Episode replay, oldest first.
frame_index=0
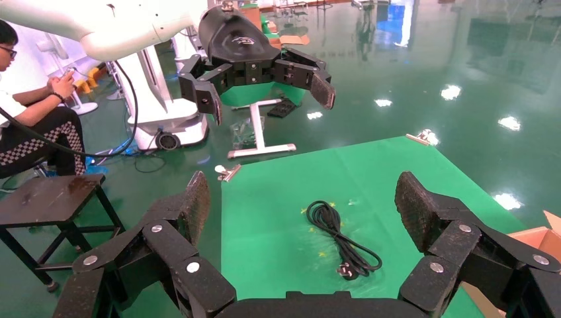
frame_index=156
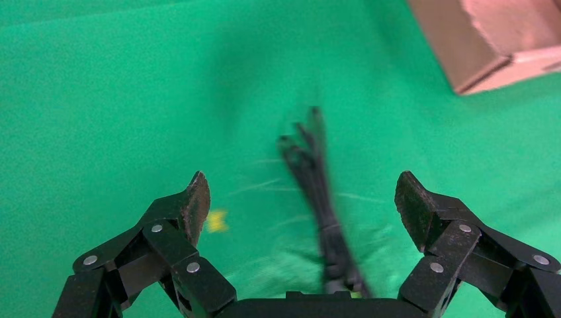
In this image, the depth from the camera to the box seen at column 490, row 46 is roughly 0.7 feet.
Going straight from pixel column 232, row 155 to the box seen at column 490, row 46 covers 0.7 feet.
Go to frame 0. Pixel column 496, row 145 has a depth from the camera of 6.2 feet.
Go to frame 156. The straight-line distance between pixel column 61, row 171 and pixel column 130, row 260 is 0.4 feet.
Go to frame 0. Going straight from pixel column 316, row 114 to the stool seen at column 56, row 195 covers 6.3 feet.
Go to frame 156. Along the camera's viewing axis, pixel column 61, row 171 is 0.6 feet out.
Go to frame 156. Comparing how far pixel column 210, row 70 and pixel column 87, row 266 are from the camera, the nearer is pixel column 87, row 266.
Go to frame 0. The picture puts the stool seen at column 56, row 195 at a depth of 3.8 feet.
